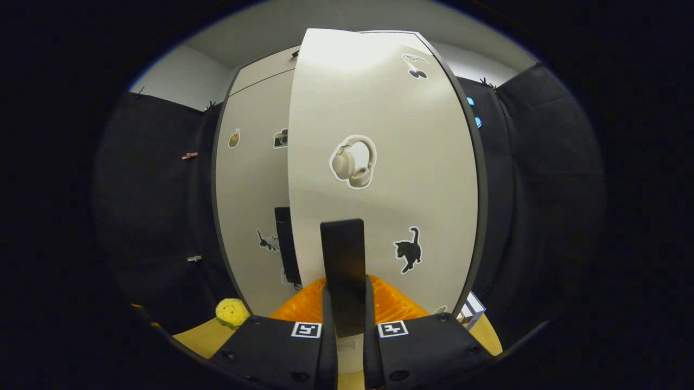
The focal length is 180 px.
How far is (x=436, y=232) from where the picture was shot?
0.141m

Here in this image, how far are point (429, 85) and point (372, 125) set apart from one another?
0.303 ft

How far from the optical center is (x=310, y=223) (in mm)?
131

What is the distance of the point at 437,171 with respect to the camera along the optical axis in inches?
5.36

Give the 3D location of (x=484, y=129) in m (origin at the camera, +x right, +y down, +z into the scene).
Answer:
(0.673, -0.389, 0.585)

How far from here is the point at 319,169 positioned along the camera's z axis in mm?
130

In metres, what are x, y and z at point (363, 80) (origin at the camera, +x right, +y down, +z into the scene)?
(0.014, -0.125, 0.125)

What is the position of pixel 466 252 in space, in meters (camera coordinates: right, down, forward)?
(0.126, 0.064, 0.145)

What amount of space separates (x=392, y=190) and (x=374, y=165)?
2.6 cm

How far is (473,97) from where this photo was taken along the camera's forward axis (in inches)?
22.62

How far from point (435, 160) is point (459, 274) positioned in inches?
5.72

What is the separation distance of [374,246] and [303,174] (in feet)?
0.286

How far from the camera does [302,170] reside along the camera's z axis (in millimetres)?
129

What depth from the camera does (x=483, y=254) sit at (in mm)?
626

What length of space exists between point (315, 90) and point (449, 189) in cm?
15.9

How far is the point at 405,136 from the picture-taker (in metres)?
0.131

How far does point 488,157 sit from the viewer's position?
1.968ft

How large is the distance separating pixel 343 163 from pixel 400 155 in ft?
0.154
